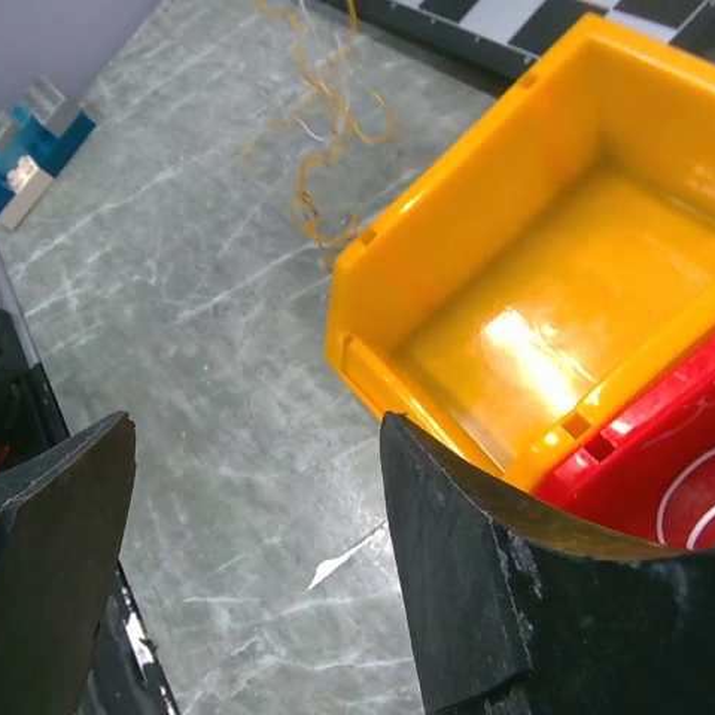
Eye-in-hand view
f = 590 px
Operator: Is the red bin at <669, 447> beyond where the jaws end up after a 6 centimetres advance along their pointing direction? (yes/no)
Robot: no
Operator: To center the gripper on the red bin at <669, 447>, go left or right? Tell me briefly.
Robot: Should be right.
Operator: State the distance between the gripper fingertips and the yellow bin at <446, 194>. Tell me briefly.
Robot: Looks like 15.1 centimetres.
